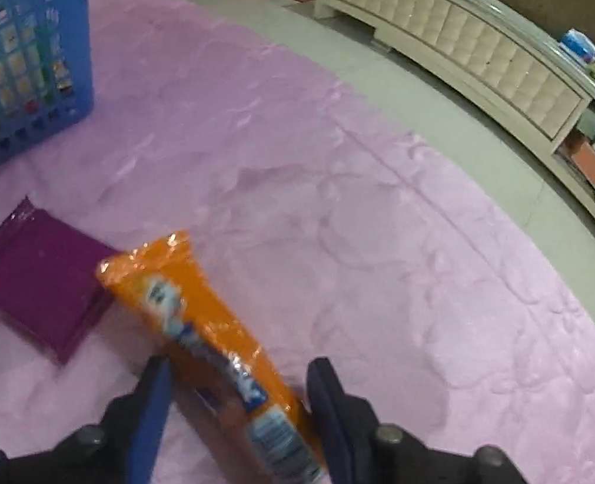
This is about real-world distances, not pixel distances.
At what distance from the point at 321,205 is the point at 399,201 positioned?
4.7 centimetres

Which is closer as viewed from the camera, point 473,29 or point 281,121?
point 281,121

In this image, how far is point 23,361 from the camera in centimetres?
10.6

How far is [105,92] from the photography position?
20.4cm

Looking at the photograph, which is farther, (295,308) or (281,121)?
(281,121)

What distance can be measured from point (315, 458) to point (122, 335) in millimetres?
84

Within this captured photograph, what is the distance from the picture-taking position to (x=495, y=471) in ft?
0.197

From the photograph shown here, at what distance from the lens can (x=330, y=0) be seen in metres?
1.293

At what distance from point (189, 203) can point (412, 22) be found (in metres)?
1.360

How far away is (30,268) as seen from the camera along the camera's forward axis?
122 millimetres

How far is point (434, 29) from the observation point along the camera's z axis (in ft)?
3.576

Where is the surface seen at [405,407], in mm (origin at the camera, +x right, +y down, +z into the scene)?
(46, 65, 130)

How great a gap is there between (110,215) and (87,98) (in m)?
0.077

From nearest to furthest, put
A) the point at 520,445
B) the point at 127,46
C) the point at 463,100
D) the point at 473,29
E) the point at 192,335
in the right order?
1. the point at 192,335
2. the point at 520,445
3. the point at 127,46
4. the point at 473,29
5. the point at 463,100

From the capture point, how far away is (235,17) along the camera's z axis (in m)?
1.293

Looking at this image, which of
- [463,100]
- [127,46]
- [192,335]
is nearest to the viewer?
[192,335]

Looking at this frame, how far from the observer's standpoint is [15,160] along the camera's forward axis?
15.9cm

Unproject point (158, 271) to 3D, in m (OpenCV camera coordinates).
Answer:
(-0.043, 0.009, 0.105)

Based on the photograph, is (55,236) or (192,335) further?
(55,236)

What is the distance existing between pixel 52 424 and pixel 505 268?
0.233 metres

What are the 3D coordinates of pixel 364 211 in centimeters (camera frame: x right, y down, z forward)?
(3.4, -1.6, 18.2)

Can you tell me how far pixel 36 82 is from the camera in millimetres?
130

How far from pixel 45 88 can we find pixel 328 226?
0.160 metres
